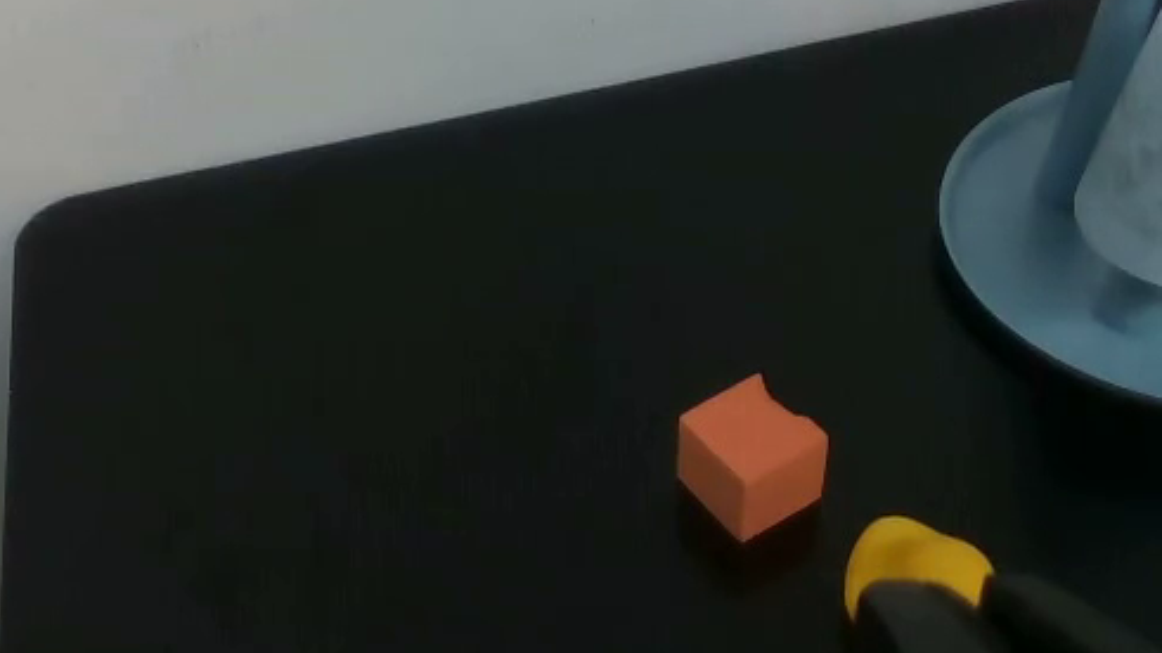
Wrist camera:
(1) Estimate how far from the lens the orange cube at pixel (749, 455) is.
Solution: It's about 52.0 centimeters away.
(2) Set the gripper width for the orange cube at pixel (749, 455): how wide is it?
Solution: Close to 5.3 centimeters.
